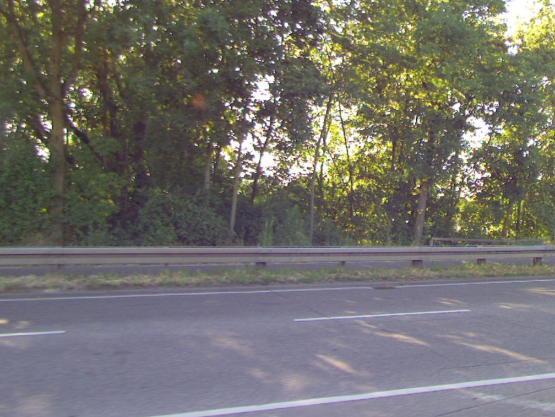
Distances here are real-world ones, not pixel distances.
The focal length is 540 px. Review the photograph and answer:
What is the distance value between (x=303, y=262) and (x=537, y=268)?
20.3 ft

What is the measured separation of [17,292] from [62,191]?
4.65 meters

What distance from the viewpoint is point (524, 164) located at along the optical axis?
726 inches

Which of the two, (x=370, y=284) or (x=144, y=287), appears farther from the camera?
(x=370, y=284)

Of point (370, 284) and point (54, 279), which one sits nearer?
point (54, 279)

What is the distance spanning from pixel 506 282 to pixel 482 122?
26.9ft

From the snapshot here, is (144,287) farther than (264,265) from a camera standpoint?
No

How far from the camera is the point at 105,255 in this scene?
1108cm

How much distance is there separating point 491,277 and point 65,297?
9.41 m

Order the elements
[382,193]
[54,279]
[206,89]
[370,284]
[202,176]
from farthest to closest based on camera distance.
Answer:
1. [382,193]
2. [202,176]
3. [206,89]
4. [370,284]
5. [54,279]

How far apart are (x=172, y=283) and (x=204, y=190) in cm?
477

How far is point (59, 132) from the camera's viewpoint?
46.8 feet

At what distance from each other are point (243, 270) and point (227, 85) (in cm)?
428

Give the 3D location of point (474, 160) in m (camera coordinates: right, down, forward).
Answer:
(6.92, -1.63, 18.38)

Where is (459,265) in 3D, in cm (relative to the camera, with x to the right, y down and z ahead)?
(464, 139, 1334)

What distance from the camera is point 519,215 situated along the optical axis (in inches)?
973

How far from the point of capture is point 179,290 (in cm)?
1072

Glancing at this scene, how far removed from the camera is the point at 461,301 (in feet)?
30.9

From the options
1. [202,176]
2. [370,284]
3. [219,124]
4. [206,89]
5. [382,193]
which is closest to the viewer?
[370,284]

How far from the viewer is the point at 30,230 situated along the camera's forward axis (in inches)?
559

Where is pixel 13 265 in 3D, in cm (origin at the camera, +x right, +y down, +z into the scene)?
(-573, 121, 1274)

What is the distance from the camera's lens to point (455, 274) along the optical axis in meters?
12.6

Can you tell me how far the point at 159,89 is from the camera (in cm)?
1183
